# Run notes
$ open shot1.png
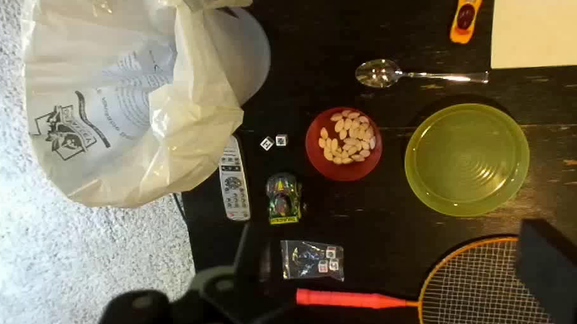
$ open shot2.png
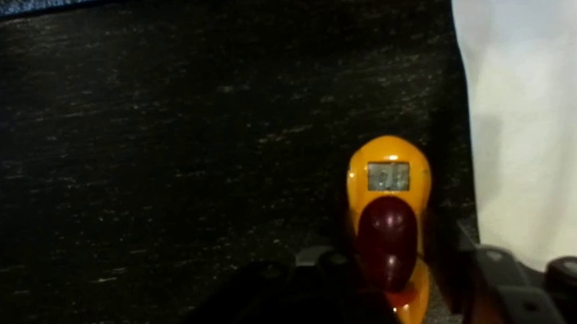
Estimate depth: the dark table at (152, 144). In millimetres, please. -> 184
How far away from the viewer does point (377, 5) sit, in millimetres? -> 171
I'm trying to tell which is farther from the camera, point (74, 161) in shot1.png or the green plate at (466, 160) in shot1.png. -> green plate at (466, 160) in shot1.png
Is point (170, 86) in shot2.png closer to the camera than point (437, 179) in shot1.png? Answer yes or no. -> Yes.
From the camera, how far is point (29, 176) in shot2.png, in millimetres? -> 192
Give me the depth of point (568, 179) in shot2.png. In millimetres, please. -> 171
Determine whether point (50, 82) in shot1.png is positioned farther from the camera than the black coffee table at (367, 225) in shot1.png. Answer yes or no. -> No.
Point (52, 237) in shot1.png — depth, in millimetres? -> 1710
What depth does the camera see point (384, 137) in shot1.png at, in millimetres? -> 757
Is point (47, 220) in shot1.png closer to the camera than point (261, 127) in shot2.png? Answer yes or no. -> No.
